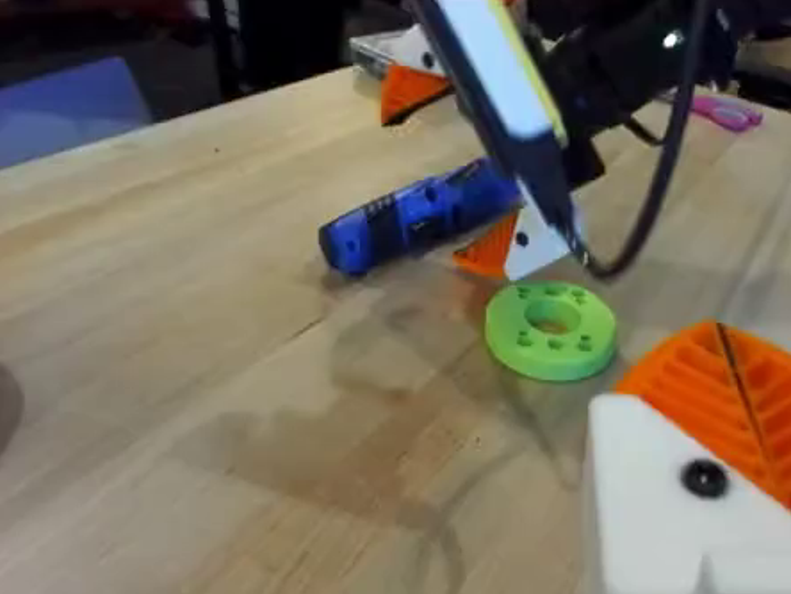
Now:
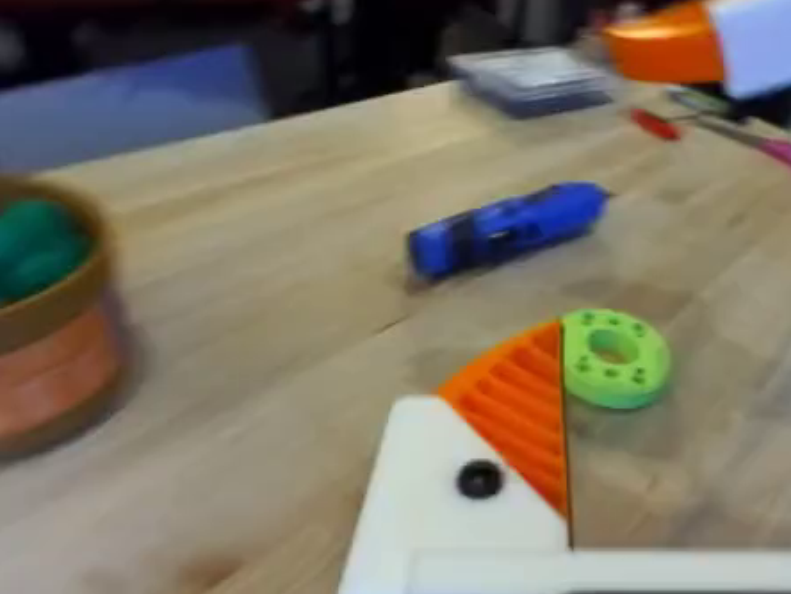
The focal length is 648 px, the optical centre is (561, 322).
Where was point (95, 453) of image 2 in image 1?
out of view
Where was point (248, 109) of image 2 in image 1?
[132, 121]
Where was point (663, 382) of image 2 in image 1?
[610, 346]
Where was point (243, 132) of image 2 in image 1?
[121, 140]
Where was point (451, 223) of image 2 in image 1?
[368, 213]
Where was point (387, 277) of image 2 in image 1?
[300, 276]
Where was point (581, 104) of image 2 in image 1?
hidden
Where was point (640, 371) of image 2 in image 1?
[585, 338]
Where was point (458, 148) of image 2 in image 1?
[364, 134]
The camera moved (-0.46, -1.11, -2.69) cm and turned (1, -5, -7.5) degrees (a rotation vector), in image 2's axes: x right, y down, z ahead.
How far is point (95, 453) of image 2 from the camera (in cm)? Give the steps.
Match in image 1: out of view, so can't triangulate
Estimated depth ~ 33.9 cm
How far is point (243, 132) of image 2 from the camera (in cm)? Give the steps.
Match in image 1: (121, 140)
Lens distortion: small
Corrected for the turn = (121, 140) rotated by (-1, 5, 7.5) degrees = (226, 112)
Disparity in y = 112 - 132 = -20 px
Pixels from centre = 112 - 322 = -210 px
Depth = (focal length * move down - pixels from centre * move ahead) / disparity = (648 * (-1.11) - (-210) * (-2.69)) / (-20) = (-719.28 - 564.9) / (-20) = -1284.18 / (-20) = 64.2 cm
